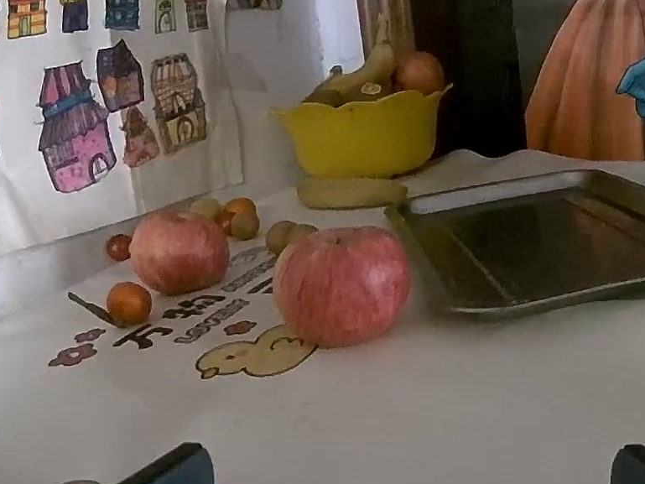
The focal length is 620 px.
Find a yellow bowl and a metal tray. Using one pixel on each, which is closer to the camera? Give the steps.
Yellow bowl: at (375, 139), depth ≈ 67.0 cm
Metal tray: at (529, 245), depth ≈ 42.1 cm
Comparison: 42.1 < 67.0
Closer to the camera: metal tray
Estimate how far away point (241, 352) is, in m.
0.31
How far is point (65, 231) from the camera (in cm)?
45.5
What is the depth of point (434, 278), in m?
0.36
